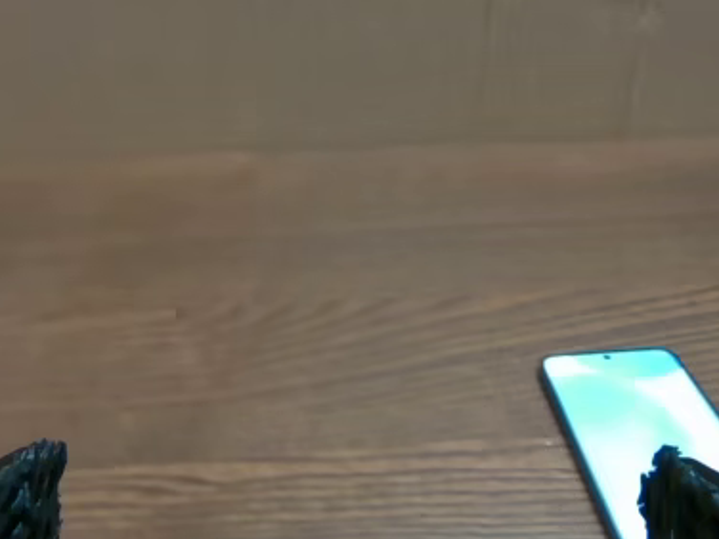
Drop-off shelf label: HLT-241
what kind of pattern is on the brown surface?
It has streaky wood grain running mostly side to side.
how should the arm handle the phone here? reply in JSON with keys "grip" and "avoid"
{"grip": "gently by the side edges", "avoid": "pressing or scraping the screen"}
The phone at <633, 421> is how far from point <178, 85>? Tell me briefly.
45.5 cm or so.
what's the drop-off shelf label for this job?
The drop-off shelf label is HLT-241.
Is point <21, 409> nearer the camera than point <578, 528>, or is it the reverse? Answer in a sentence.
That's point <578, 528>.
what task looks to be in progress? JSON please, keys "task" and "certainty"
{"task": "possibly moving in to pick up the phone, nothing is held yet", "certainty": "low"}
